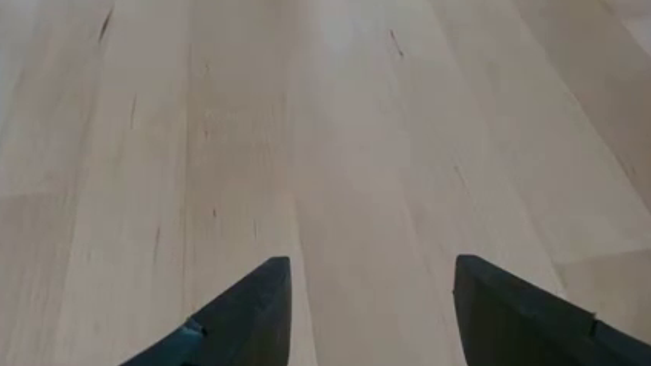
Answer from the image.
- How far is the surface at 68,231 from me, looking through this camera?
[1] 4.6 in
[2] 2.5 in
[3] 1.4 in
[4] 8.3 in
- 4
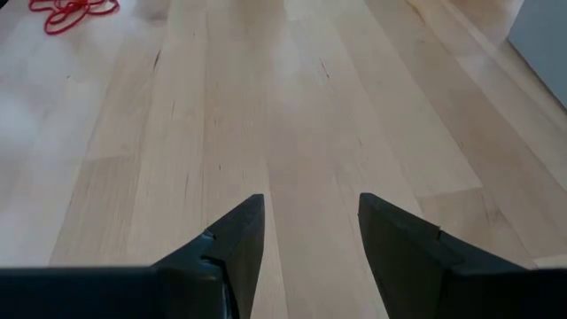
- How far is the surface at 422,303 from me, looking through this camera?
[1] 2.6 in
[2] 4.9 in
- 1
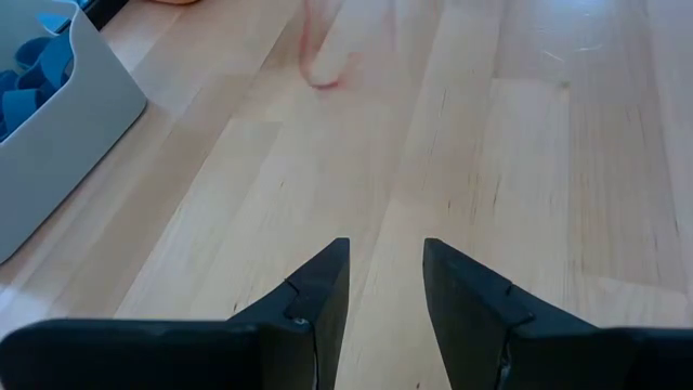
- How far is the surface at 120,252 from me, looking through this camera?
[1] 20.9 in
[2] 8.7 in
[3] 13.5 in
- 2
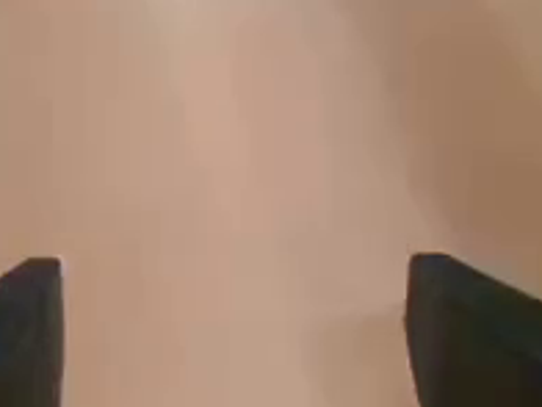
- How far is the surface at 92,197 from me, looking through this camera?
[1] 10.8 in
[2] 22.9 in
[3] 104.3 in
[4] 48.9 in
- 1
